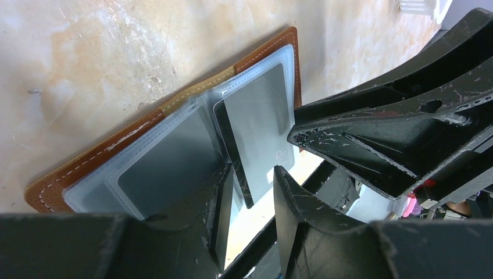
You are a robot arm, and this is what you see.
### Give the horizontal offset in the image from the fingertips to the brown card holder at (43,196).
A. left: 8 cm
B. right: 8 cm
A

### How far back from the lens is the brown card holder?
A. 14 cm
B. 9 cm
B

